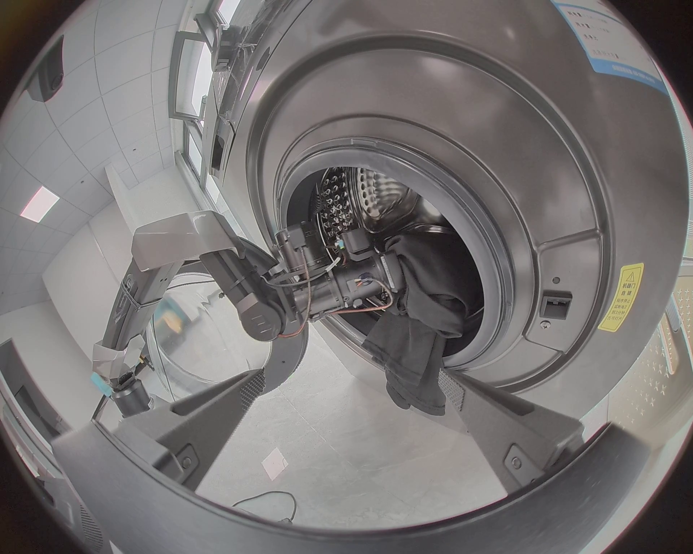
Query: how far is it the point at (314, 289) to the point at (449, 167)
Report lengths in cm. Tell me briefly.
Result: Going straight from the point at (314, 289) to the point at (449, 167) covers 17.8 centimeters.
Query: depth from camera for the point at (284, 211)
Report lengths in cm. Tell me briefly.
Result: From the viewpoint of this photo, the point at (284, 211) is 23.7 centimeters away.
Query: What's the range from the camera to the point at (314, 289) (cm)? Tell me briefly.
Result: The point at (314, 289) sits 21.8 centimeters from the camera.
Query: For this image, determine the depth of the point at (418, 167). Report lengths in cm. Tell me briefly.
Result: From the lens, the point at (418, 167) is about 10.4 centimeters away.
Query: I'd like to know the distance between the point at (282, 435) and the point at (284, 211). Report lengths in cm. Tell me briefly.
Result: The estimated distance from the point at (284, 211) to the point at (282, 435) is 73.1 centimeters.
